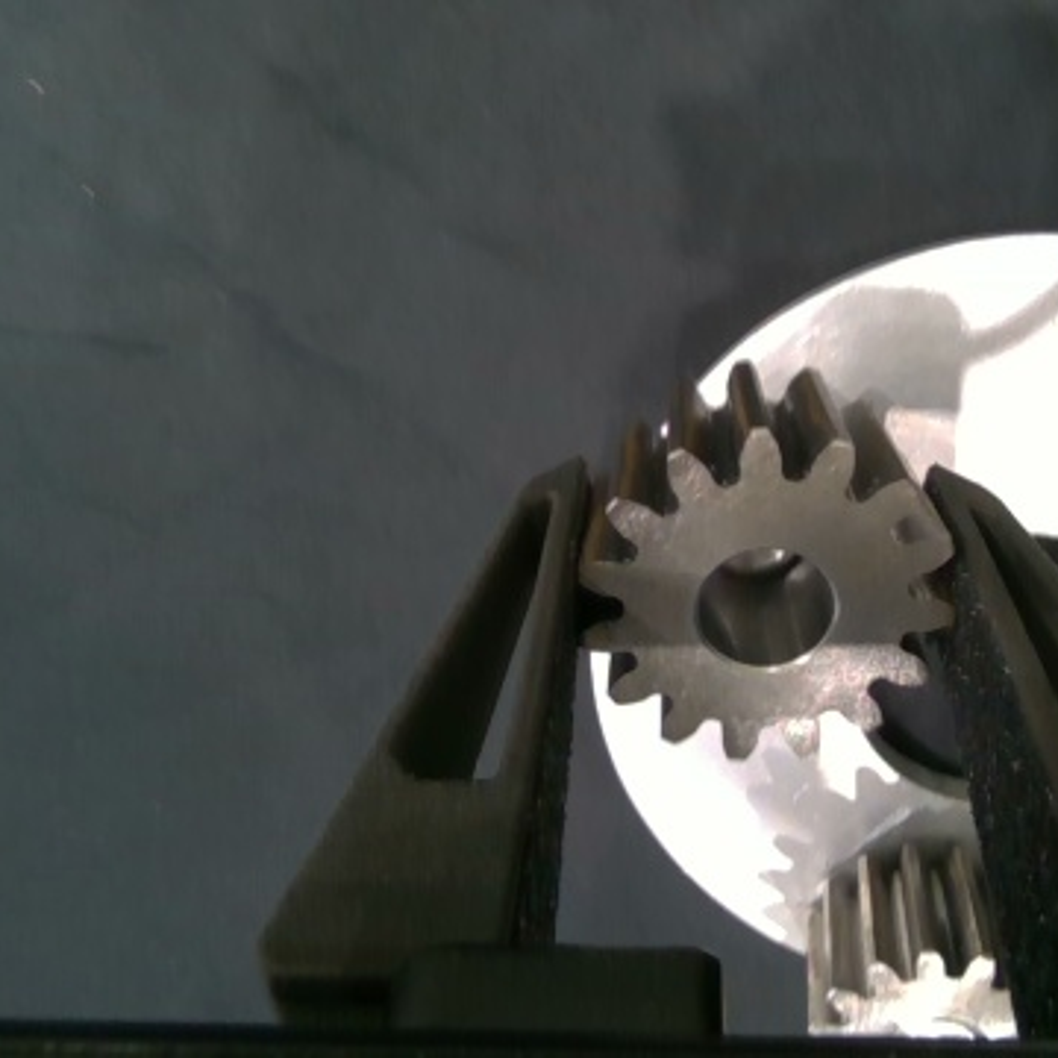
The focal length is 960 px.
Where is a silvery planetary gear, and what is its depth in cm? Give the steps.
Position in the image: (768, 542)
Endpoints: (586, 562), (941, 562)
Size in pixels = 941 - 586 = 355 px
True size ≈ 3.9 cm
Distance = focal length * true size / size in pixels = 960 * 3.9 / 355 = 10.5 cm
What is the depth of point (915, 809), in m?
0.17
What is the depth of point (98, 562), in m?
0.17
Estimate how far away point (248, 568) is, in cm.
17.0
